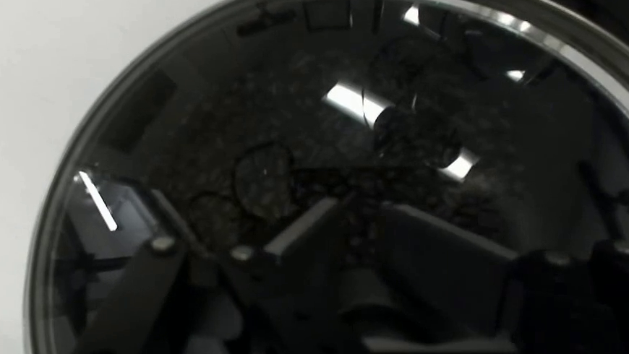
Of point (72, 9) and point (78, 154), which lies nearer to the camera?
Point (78, 154)
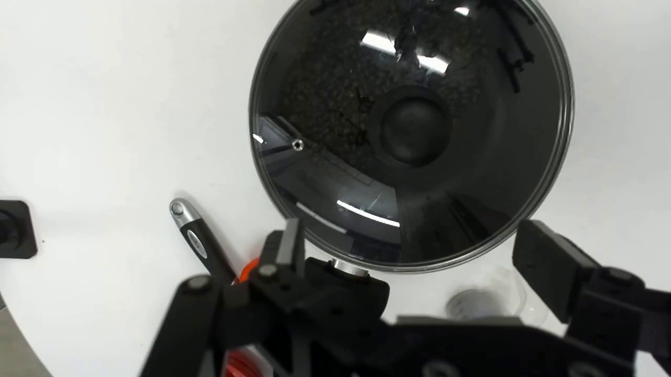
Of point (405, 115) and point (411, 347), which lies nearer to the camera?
Point (411, 347)
